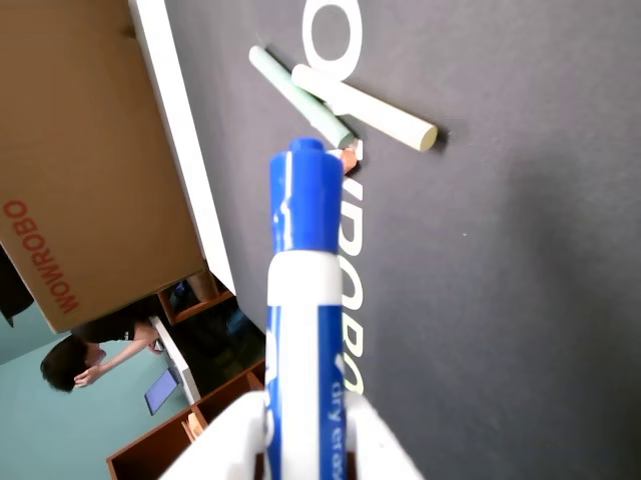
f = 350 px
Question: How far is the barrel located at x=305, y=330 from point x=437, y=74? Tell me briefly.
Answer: roughly 9.8 cm

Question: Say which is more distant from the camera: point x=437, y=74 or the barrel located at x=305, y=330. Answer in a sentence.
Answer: That's point x=437, y=74.

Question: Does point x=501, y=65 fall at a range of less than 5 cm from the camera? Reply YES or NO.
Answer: NO

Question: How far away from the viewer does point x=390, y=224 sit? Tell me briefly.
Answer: 16.6 cm or so.

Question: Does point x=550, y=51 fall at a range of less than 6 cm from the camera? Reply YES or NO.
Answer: NO

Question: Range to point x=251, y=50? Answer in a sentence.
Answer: I'd estimate 18.8 cm.

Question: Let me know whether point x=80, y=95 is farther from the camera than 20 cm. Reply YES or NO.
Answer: YES

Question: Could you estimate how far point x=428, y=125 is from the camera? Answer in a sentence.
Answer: Point x=428, y=125 sits about 12.3 cm away.

